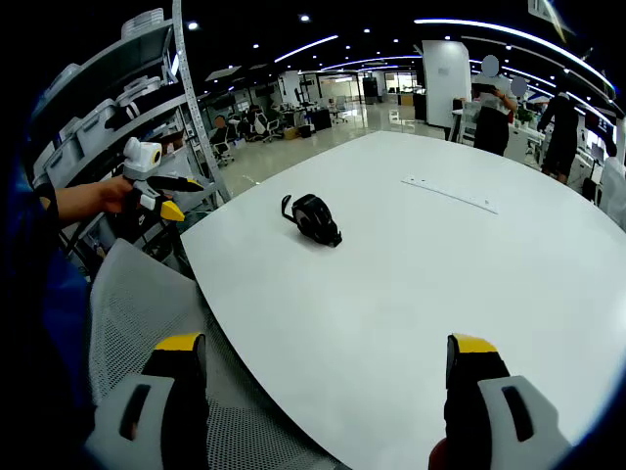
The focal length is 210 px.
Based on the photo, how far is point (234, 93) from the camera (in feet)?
15.73

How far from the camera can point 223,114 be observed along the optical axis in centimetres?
481.1

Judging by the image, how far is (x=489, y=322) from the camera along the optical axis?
21.1 cm

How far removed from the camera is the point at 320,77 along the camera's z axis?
4974mm

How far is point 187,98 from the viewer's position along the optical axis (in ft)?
2.26

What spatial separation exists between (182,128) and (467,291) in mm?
1733

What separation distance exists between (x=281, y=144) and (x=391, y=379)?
4.87 meters

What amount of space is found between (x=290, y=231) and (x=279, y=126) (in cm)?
541.6

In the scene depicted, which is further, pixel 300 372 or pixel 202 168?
pixel 202 168

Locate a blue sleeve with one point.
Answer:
(44, 265)

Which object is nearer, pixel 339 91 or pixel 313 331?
pixel 313 331

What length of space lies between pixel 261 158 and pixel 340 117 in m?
2.78

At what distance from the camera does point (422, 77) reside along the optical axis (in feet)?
12.10

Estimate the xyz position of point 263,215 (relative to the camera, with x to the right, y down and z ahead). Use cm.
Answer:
(-15.3, -6.5, 53.8)

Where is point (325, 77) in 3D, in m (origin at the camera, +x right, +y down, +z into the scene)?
(0.133, -5.025, 4.996)

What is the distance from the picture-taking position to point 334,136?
4048 mm

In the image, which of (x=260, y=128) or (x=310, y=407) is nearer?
(x=310, y=407)

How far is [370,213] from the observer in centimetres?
45.7
